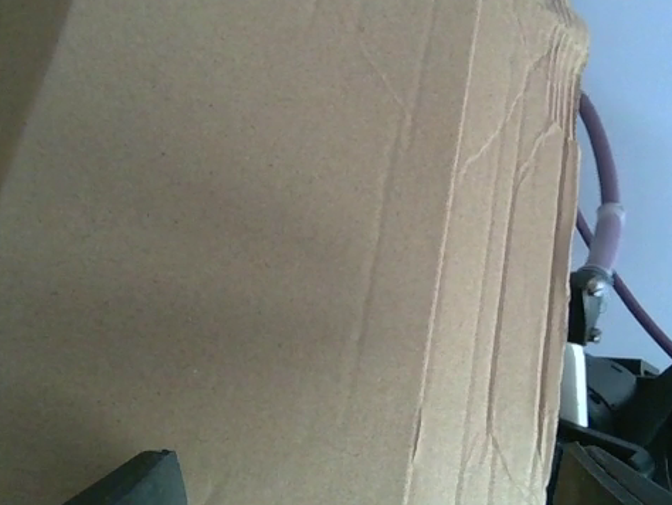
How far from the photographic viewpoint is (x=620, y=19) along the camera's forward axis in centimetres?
62.3

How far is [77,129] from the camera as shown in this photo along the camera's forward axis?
0.338ft

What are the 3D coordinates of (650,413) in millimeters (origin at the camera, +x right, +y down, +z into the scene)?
(135, 69, 228)

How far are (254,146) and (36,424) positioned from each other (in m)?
0.064

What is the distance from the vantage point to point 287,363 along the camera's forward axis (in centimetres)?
11.1

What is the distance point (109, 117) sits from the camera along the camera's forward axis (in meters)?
0.106

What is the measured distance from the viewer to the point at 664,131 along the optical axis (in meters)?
0.621

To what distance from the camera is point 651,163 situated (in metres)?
0.634

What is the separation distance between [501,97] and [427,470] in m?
0.099

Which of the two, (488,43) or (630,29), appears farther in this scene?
(630,29)

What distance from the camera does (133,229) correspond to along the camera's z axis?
104 mm

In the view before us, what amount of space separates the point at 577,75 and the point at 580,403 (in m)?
0.113

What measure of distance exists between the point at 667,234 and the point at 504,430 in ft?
2.037

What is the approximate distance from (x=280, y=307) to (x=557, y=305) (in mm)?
84

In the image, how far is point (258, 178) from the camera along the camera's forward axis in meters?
0.116

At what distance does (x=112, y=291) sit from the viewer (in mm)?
100

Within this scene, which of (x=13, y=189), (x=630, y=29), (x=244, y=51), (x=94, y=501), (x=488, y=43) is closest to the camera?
(x=94, y=501)

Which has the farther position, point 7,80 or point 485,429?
point 485,429

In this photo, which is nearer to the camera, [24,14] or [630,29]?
[24,14]

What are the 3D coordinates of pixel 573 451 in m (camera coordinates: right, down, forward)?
(0.038, 0.032, 0.086)

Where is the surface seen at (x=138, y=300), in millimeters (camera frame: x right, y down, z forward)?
(-36, 9, 102)

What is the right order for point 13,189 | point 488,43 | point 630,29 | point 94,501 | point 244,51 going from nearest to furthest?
1. point 94,501
2. point 13,189
3. point 244,51
4. point 488,43
5. point 630,29

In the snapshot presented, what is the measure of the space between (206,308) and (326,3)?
7.6cm
